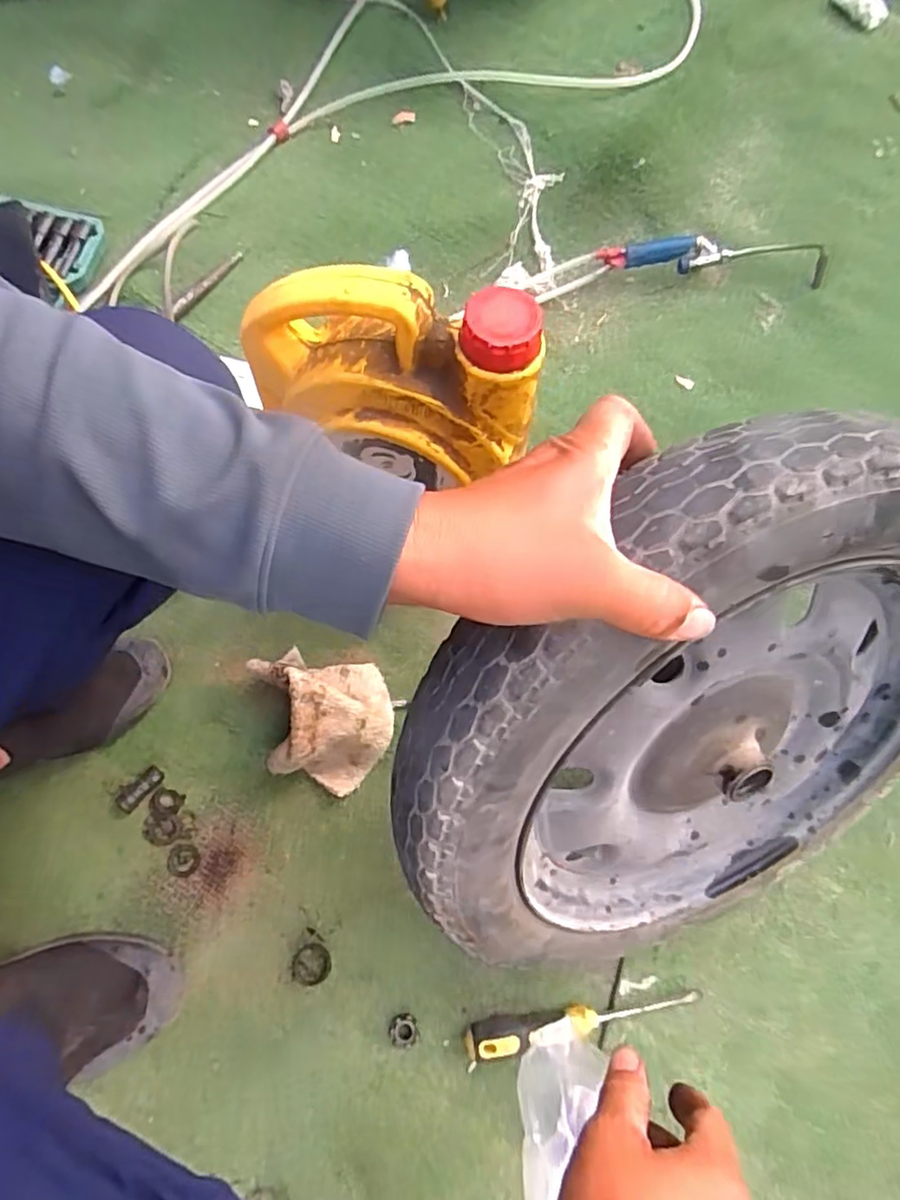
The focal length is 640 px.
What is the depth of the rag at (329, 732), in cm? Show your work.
Endpoints: (337, 664), (337, 798)
True span ≈ 12.5 cm
Span in pixels = 798 − 664 = 134 px
Distance = focal length × true span ÷ span in pixels = 640 × 12.5 ÷ 134 = 59.7 cm
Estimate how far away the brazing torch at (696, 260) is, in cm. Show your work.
Endpoints: (599, 250), (826, 267)
True span ≈ 27.7 cm
Span in pixels = √((826 − 599)² + (267 − 250)²) = 228 px
Distance = focal length × true span ÷ span in pixels = 640 × 27.7 ÷ 228 = 77.8 cm
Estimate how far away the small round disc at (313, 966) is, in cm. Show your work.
Endpoints: (311, 941), (311, 987)
True span ≈ 4.1 cm
Span in pixels = 987 − 941 = 46 px
Distance = focal length × true span ÷ span in pixels = 640 × 4.1 ÷ 46 = 57.0 cm
